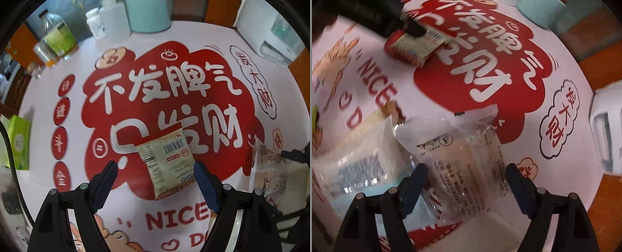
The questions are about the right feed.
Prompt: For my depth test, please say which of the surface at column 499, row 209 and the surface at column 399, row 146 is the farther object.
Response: the surface at column 499, row 209

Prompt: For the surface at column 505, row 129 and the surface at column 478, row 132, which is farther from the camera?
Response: the surface at column 505, row 129

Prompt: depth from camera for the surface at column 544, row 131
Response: 17.8 centimetres

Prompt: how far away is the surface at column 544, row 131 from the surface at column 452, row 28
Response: 22.9 centimetres

